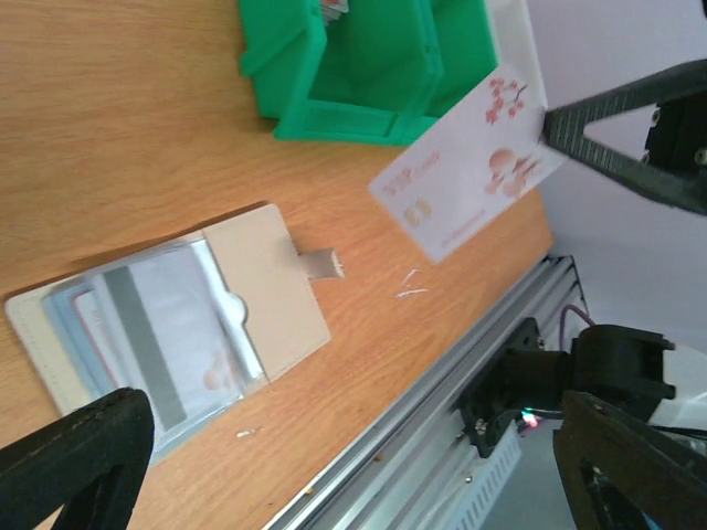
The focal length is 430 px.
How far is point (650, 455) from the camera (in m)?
0.066
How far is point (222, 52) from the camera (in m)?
0.287
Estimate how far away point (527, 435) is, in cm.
50.4
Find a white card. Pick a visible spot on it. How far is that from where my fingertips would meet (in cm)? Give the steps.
Where the fingertips would meet: at (352, 414), depth ~ 9.5 cm
White card: at (482, 157), depth ~ 20.0 cm
Ahead = object depth - fingertip depth = 20.0 - 9.5 = 10.5 cm
Right of the fingertips ~ 6.1 cm
Down from the fingertips ~ -8.2 cm
Total distance = sqrt(ahead**2 + right**2 + down**2) = sqrt(10.5**2 + 6.1**2 + (-8.2)**2) = 14.7 cm
